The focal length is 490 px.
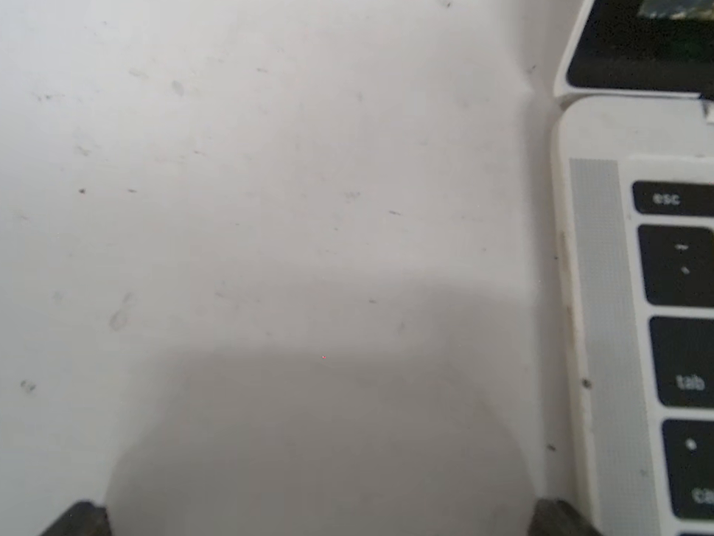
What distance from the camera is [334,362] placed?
109 mm

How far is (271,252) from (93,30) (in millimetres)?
75

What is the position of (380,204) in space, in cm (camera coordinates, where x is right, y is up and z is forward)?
(0.5, 1.4, 11.7)

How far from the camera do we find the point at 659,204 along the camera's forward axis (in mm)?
118

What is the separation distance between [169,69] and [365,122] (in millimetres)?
52

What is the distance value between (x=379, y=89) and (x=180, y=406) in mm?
84

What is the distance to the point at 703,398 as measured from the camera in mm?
109

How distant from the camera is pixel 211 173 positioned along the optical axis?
11.6 centimetres

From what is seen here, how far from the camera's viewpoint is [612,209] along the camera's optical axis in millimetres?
118

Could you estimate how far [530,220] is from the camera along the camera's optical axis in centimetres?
11.9

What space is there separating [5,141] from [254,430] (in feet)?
0.293

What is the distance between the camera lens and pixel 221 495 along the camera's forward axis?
0.101 m

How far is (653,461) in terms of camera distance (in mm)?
106

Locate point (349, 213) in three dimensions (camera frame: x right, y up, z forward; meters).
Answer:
(-0.002, 0.012, 0.116)

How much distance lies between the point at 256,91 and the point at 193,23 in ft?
0.085

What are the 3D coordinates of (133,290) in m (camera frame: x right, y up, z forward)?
(-0.051, -0.005, 0.109)

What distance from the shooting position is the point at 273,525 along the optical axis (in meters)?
0.101
